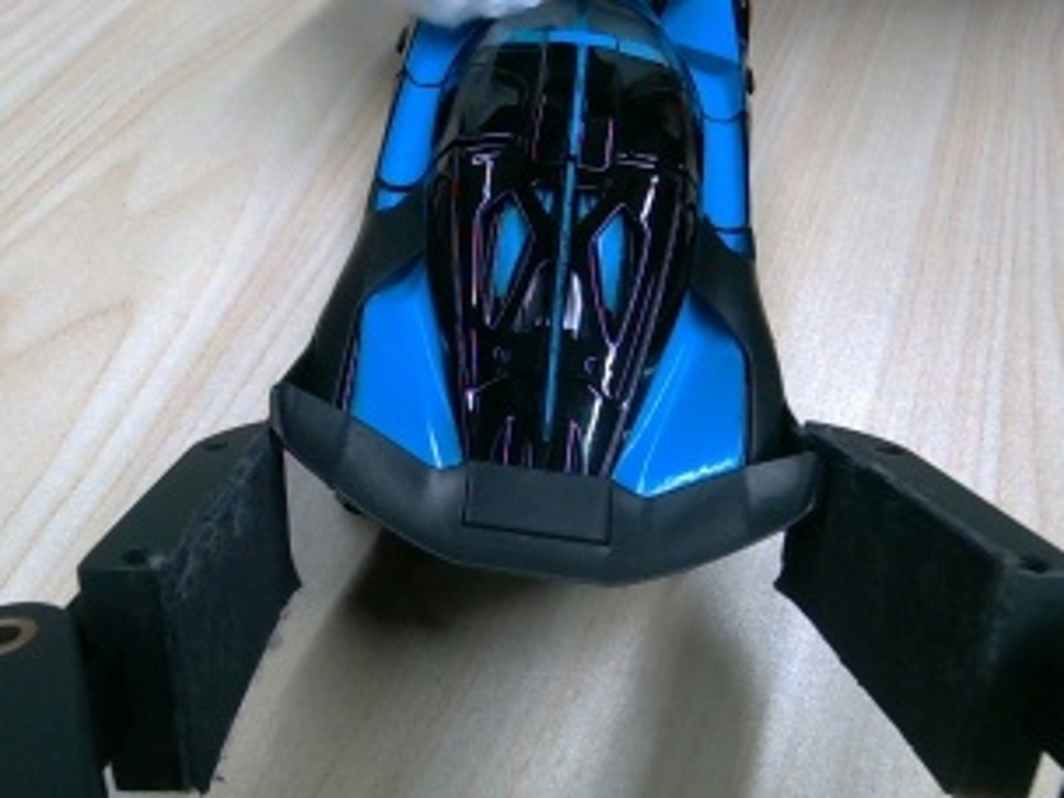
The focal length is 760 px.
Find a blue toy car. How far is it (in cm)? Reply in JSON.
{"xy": [526, 400], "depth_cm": 8.2}
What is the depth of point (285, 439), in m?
0.087
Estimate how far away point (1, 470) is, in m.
0.125
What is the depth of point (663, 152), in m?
0.094
